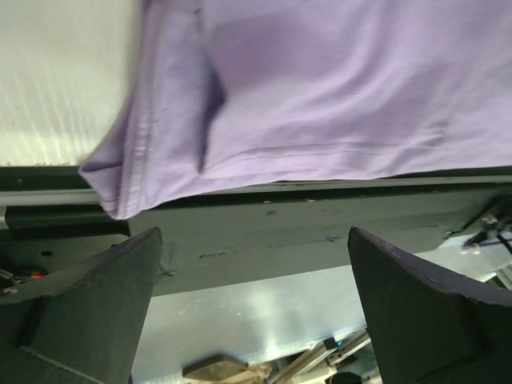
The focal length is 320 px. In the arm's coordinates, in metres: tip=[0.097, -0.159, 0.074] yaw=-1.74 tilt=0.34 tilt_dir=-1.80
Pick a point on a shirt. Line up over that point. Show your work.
Shirt: at (320, 96)
Going straight down, the gripper lands at: (223, 154)
Error right in the image ≈ 0.057 m
Error up in the image ≈ 0.027 m
Image right, in the arm's axes = (cos(yaw), sin(yaw)) = (cos(-1.74), sin(-1.74)) = (-0.168, -0.986)
Image up, in the arm's axes = (-sin(yaw), cos(yaw)) = (0.986, -0.168)
Move = error right × image right + error up × image up = 0.057 × (-0.168, -0.986) + 0.027 × (0.986, -0.168) = (0.017, -0.061) m
New position = tip + move = (0.097, -0.159) + (0.017, -0.061) = (0.114, -0.220) m
Length of the move = √(0.017² + (-0.061)²) = 0.063 m
Lined up already (within 0.02 m)? 0.063 ≥ 0.02, so no
